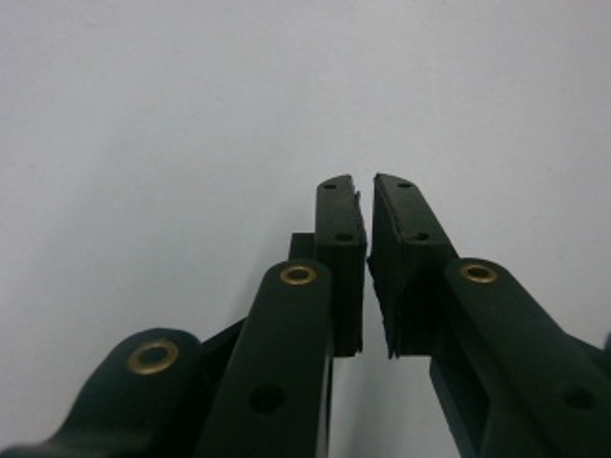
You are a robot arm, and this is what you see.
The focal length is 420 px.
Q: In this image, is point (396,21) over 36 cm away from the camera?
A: Nope
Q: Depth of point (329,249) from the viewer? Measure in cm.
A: Approximately 7.9 cm
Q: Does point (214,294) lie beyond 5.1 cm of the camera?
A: Yep
